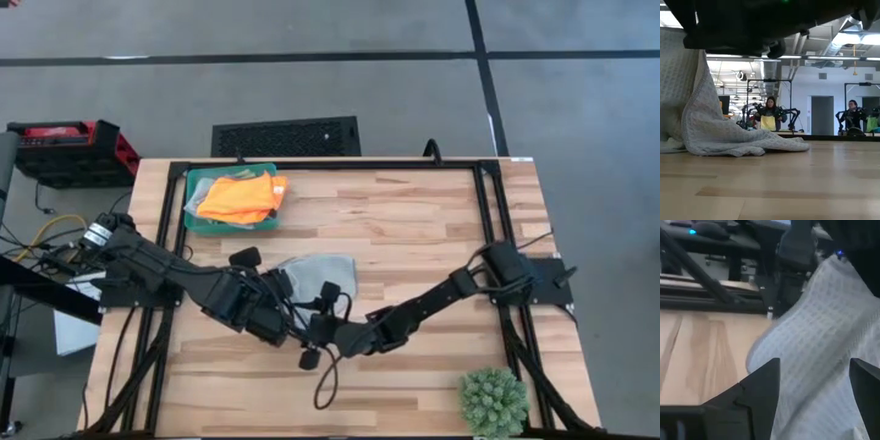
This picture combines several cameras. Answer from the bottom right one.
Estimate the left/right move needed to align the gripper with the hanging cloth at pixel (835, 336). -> From here, 1.5 cm to the right.
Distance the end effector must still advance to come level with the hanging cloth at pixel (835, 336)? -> 2.6 cm in the pointing direction.
